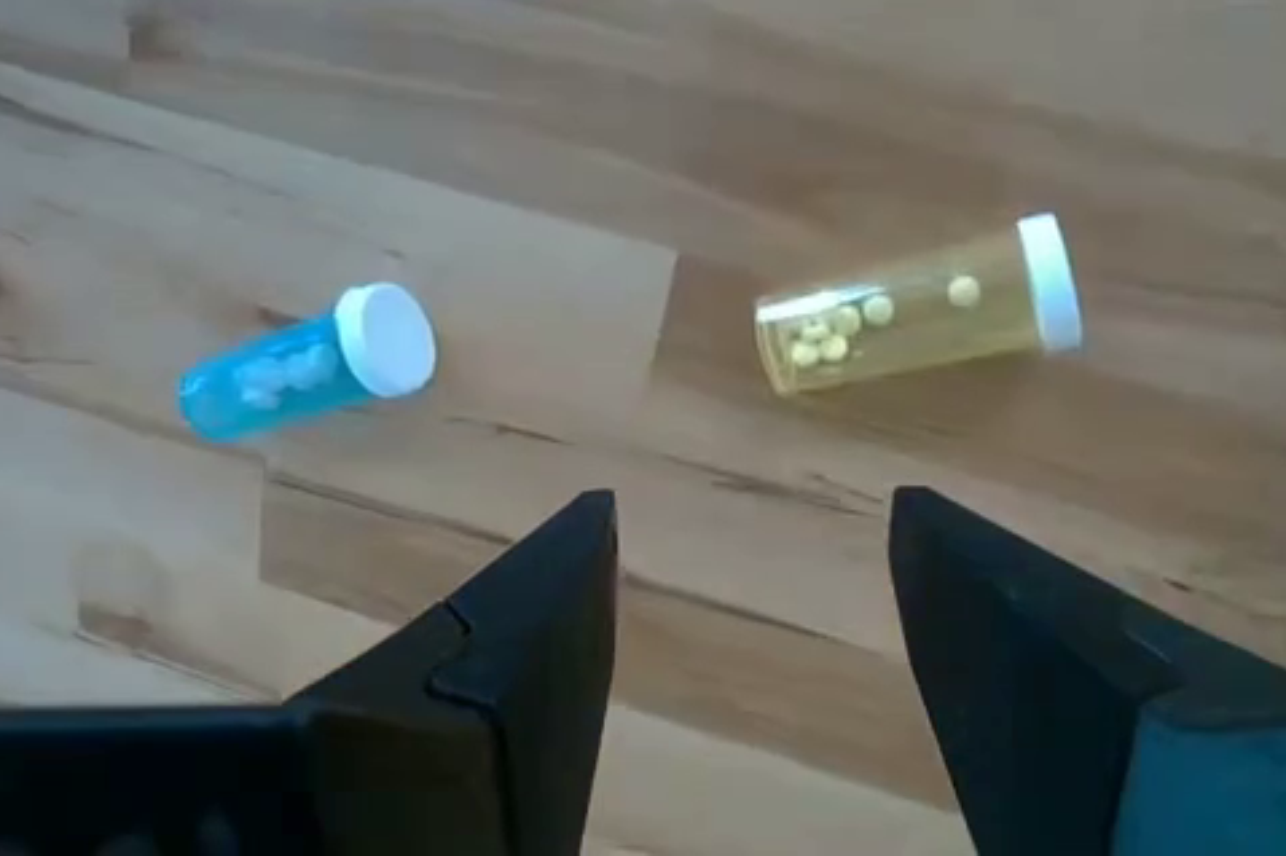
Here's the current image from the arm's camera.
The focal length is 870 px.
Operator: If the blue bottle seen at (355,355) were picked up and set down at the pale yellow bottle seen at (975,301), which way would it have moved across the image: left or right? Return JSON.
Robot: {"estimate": "right"}
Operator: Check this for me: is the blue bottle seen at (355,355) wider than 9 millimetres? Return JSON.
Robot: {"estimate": true}
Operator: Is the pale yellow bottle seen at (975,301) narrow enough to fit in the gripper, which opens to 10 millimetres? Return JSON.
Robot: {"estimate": false}
